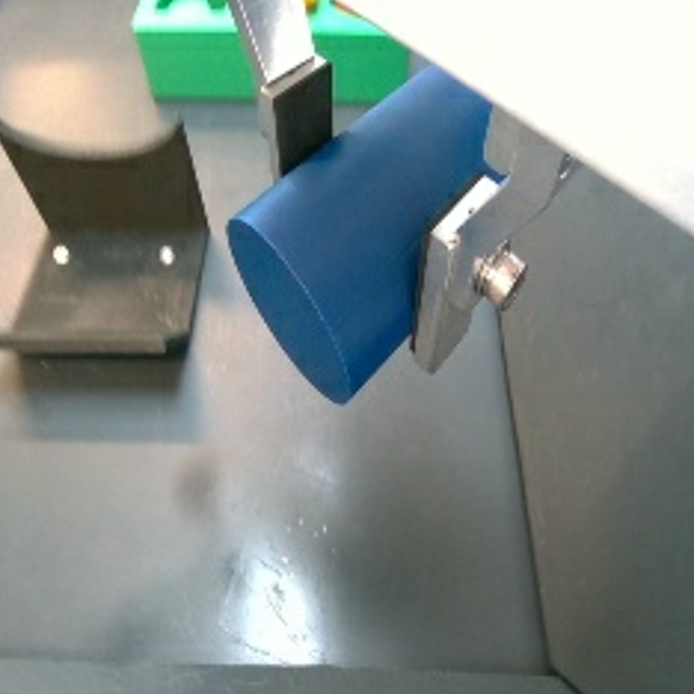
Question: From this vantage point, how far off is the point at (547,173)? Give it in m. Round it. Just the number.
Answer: 0.09

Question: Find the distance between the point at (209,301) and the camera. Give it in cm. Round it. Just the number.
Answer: 32

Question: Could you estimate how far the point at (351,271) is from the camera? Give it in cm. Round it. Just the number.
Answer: 11

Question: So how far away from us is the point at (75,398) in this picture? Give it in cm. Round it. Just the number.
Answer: 29

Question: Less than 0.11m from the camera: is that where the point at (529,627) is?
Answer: No.

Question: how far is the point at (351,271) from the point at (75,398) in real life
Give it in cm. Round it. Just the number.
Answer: 25

